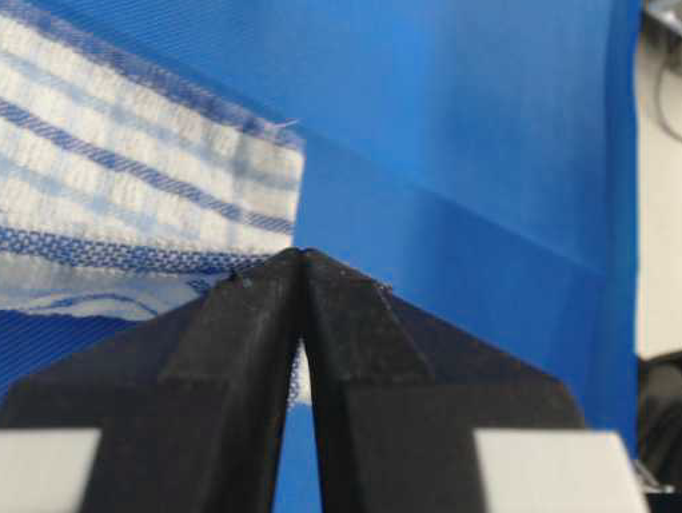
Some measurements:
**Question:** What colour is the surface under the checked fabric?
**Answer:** It is bright blue.

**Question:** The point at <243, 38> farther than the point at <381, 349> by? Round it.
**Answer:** 18 cm

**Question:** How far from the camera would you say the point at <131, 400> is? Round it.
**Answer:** 9 cm

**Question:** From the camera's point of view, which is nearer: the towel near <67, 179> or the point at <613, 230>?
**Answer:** the towel near <67, 179>

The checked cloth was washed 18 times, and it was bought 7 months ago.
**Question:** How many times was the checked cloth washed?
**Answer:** 18 times

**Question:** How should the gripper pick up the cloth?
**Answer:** Pinch a raised fold or edge gently and lift slowly so the fabric doesn't slip out.

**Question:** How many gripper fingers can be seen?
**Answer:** Two fingers

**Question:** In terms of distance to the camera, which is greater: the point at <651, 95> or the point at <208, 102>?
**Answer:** the point at <651, 95>

